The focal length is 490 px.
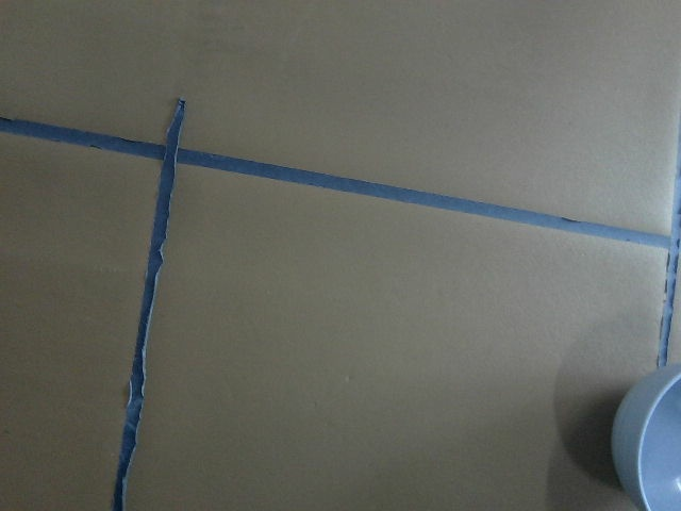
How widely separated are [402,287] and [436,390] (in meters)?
0.079

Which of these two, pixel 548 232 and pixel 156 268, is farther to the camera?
pixel 548 232

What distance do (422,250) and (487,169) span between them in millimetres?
81

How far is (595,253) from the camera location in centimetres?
39.1

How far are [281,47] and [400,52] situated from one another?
88 mm

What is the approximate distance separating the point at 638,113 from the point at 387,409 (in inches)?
12.33

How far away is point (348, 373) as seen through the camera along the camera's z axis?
1.147 ft

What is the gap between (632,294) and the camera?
0.396m

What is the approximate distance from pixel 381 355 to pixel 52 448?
22.1 centimetres

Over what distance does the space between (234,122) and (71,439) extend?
231mm

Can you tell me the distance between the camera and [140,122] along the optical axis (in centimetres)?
32.9

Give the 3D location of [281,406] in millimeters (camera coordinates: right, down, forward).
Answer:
(-41, 101, 340)

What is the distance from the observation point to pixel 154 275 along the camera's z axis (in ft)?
1.071

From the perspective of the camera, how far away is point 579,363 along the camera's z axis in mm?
384

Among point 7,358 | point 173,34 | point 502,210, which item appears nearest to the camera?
point 7,358

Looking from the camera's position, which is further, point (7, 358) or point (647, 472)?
point (647, 472)

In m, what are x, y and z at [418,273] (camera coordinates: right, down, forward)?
(0.057, 0.011, 0.362)

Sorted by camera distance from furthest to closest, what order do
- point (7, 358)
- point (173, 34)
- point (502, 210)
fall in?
point (502, 210) → point (173, 34) → point (7, 358)

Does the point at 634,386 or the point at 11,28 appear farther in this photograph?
the point at 634,386

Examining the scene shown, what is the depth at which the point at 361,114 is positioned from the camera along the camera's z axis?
358 mm

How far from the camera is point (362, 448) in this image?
0.349m

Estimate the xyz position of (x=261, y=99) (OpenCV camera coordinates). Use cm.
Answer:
(-5.6, -11.1, 34.5)

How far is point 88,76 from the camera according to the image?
12.73 inches
